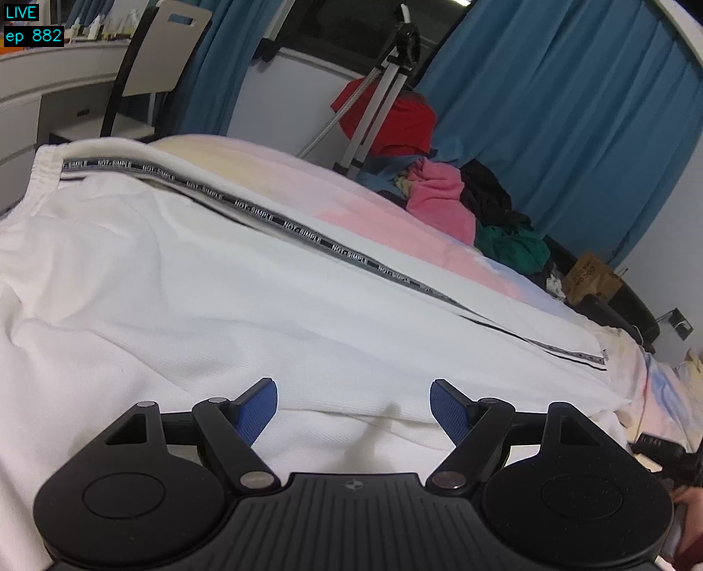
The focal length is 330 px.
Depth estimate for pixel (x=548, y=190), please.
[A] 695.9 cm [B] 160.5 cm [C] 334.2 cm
B
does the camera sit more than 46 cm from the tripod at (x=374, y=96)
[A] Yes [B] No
A
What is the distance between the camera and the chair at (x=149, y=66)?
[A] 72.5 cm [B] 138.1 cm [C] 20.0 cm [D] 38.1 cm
A
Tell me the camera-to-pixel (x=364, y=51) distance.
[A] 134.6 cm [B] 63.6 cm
A
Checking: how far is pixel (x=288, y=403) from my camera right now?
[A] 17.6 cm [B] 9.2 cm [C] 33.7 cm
A
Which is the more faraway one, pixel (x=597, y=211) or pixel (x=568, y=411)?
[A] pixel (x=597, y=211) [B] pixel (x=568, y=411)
A
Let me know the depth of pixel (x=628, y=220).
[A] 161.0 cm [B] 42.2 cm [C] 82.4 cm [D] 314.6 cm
A
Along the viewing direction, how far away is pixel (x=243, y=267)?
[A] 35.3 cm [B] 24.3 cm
B
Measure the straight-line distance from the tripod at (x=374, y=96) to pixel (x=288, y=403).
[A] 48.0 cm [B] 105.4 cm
B
